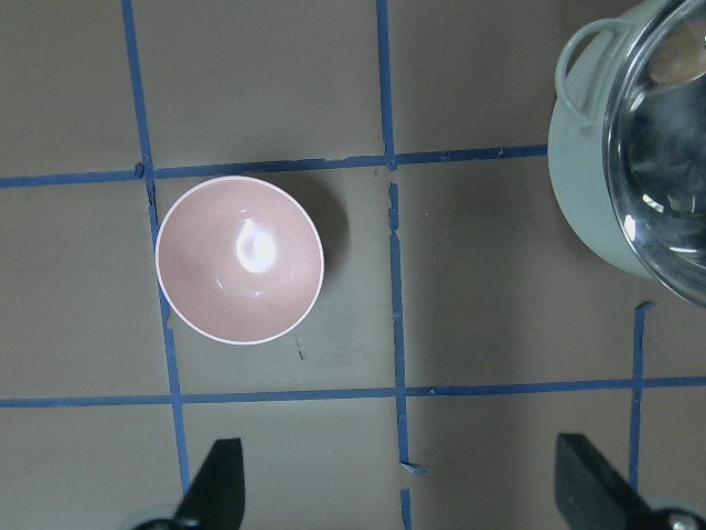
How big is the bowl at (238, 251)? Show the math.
True span ≈ 15.1 cm
Edge pixels: (239, 176), (239, 343)
Span in the image = 343 − 176 = 167 px
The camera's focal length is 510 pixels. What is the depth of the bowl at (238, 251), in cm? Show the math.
Distance = focal length × true span / span in the image = 510 × 15.1 / 167 = 46.1 cm
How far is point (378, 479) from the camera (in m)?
0.553
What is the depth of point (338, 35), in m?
0.473
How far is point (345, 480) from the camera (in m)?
0.556
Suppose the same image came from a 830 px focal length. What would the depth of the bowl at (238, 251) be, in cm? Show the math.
Distance = focal length × true span / span in the image = 830 × 15.1 / 167 = 75.0 cm
